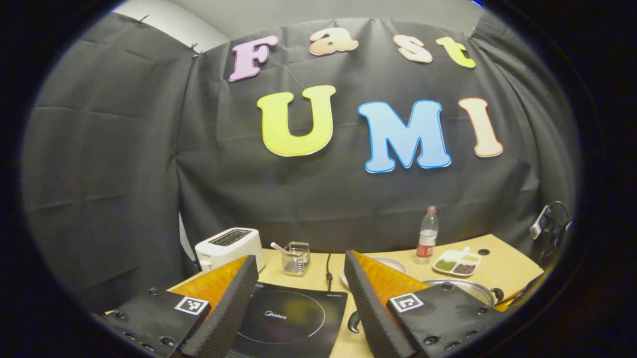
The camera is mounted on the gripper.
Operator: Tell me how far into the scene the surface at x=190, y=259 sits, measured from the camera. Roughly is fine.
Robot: It's 753 millimetres away.
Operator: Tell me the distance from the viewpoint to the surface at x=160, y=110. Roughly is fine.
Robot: Around 679 millimetres.
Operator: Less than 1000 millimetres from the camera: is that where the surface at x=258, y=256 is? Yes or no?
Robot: yes
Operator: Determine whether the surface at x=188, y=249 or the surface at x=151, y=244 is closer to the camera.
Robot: Looks like the surface at x=151, y=244.
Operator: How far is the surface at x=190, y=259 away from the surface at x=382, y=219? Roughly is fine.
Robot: Approximately 987 millimetres.
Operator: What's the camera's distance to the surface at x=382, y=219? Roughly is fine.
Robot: Depth: 709 millimetres.
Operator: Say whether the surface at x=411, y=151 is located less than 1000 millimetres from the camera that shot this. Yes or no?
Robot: yes
